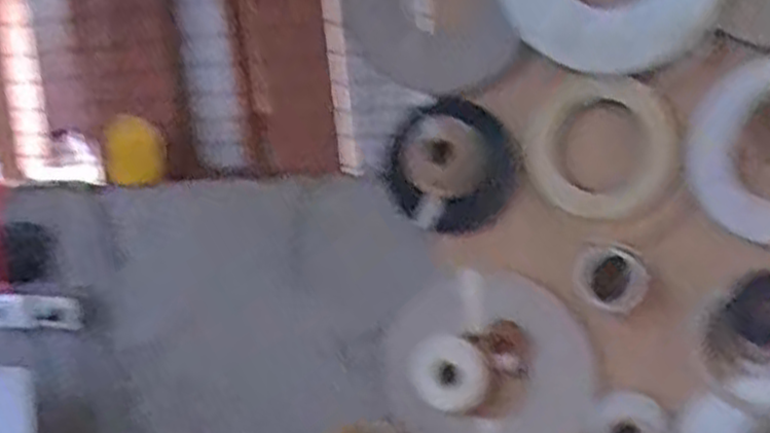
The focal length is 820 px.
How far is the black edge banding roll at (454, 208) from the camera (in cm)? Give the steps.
Edges: (449, 96), (449, 234)
Real size ≈ 25.9 cm
Size in the image = 234 − 96 = 138 px
Depth = focal length × real size / size in the image = 820 × 25.9 / 138 = 153.9 cm
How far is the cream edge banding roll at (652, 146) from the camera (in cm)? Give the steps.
Edges: (522, 148), (677, 148)
Real size ≈ 27.0 cm
Size in the image = 677 − 522 = 155 px
Depth = focal length × real size / size in the image = 820 × 27.0 / 155 = 142.8 cm
